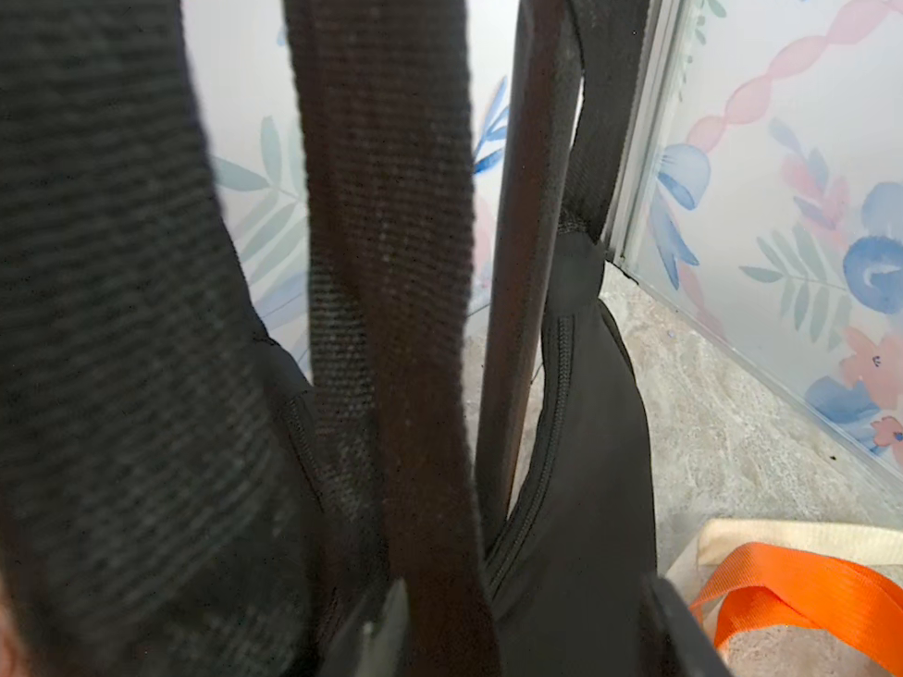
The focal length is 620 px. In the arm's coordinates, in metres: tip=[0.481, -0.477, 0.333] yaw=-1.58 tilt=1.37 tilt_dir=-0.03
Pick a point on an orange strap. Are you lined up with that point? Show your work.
Orange strap: pixel (773, 587)
Spot straight below the gripper: (516, 650)
Error right in the image ≈ 0.161 m
Error up in the image ≈ 0.119 m
Image right, in the arm's axes = (cos(yaw), sin(yaw)) = (cos(-1.58), sin(-1.58)) = (-0.009, -1.000)
Image up, in the arm's axes = (-sin(yaw), cos(yaw)) = (1.000, -0.009)
Move = error right × image right + error up × image up = 0.161 × (-0.009, -1.000) + 0.119 × (1.000, -0.009) = (0.118, -0.162) m
New position = tip + move = (0.481, -0.477) + (0.118, -0.162) = (0.599, -0.639) m
Distance to move = √(0.118² + (-0.162)²) = 0.200 m
Lined up (within 0.02 m)? 0.200 ≥ 0.02, so no
